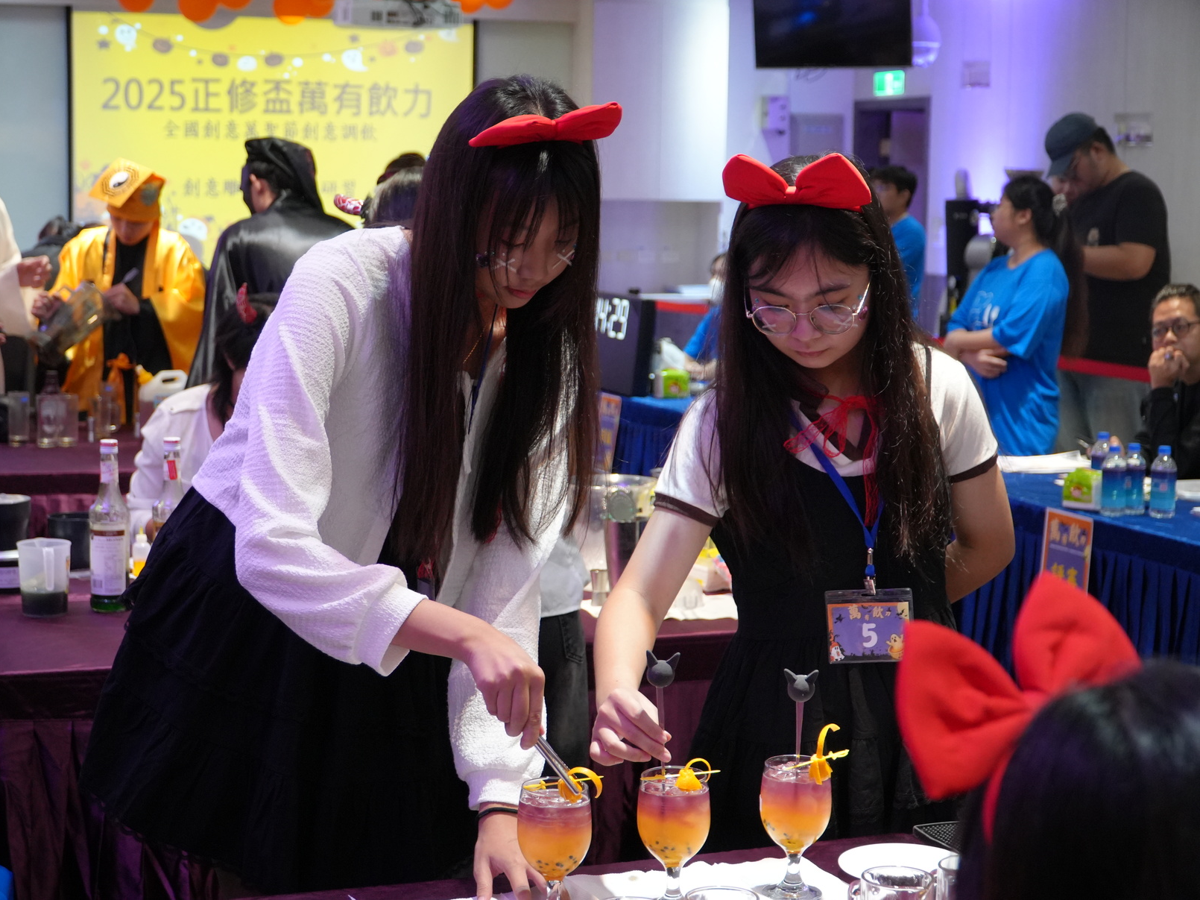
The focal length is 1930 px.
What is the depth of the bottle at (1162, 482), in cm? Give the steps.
Endpoints: (1165, 444), (1161, 518)
Physical size ~ 18.2 cm
Size in pixels = sqrt((1165 - 1161)**2 + (518 - 444)**2) = 74 px
Depth = focal length * physical size / size in pixels = 1930 * 18.2 / 74 = 474.7 cm
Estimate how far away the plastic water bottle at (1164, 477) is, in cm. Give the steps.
Endpoints: (1164, 445), (1161, 518)
Physical size ~ 18.1 cm
Size in pixels = sqrt((1164 - 1161)**2 + (518 - 445)**2) = 73 px
Depth = focal length * physical size / size in pixels = 1930 * 18.1 / 73 = 478.5 cm
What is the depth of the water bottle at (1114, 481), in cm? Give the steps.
Endpoints: (1116, 439), (1112, 516)
Physical size ~ 19.1 cm
Size in pixels = sqrt((1116 - 1112)**2 + (516 - 439)**2) = 77 px
Depth = focal length * physical size / size in pixels = 1930 * 19.1 / 77 = 478.7 cm
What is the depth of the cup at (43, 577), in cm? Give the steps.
Endpoints: (43, 537), (43, 616)
Physical size ~ 13.6 cm
Size in pixels = 616 - 537 = 79 px
Depth = focal length * physical size / size in pixels = 1930 * 13.6 / 79 = 332.3 cm
